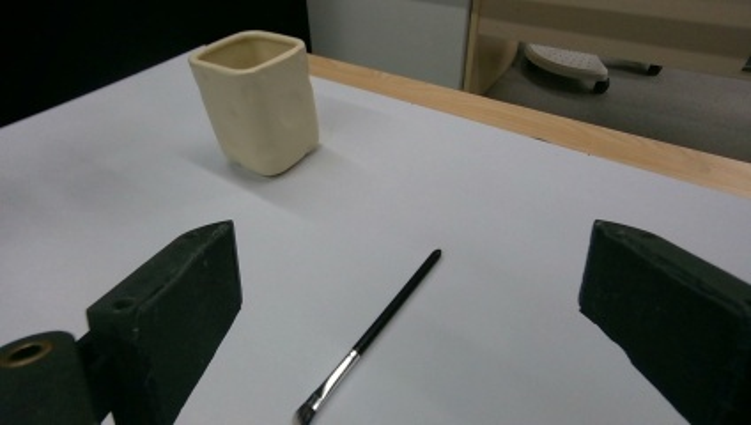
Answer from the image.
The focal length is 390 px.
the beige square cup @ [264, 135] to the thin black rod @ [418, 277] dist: 0.179 metres
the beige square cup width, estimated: 0.096 metres
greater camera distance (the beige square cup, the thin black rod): the beige square cup
